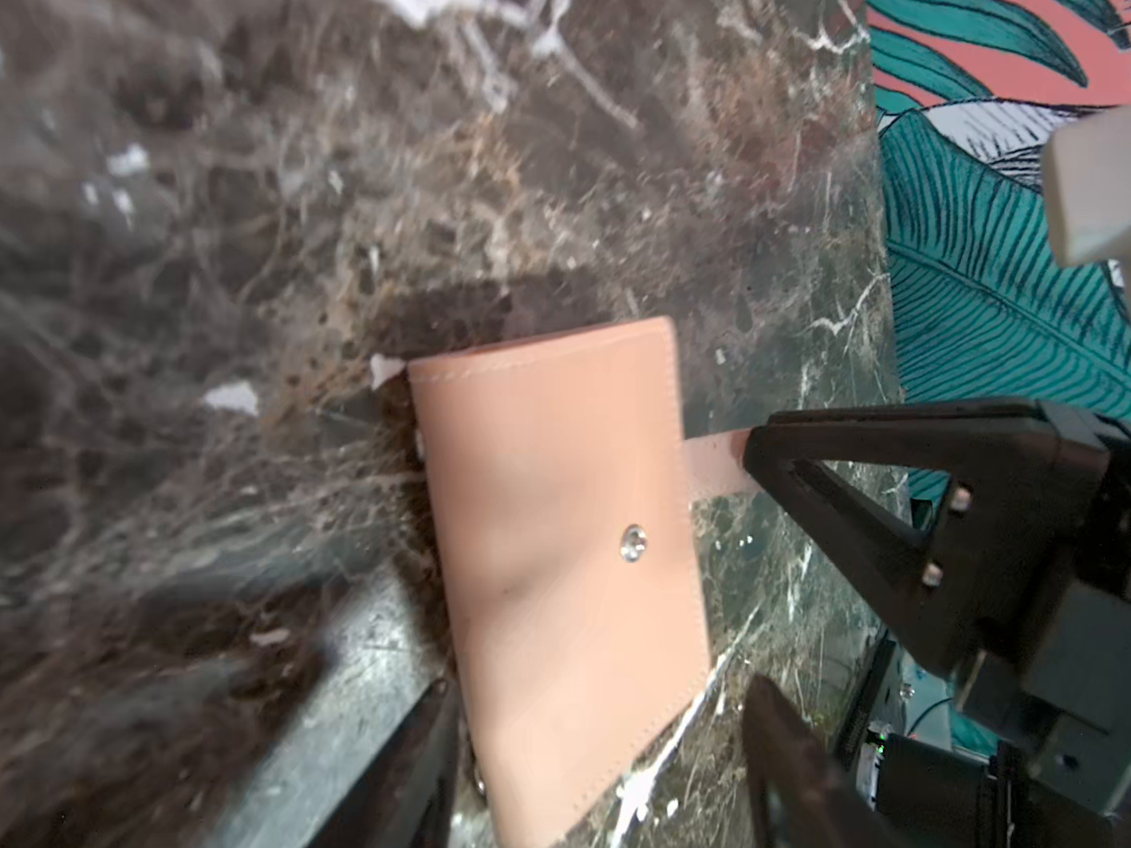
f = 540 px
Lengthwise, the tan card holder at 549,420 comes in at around 10.4 cm.
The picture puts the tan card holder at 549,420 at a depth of 12.0 cm.
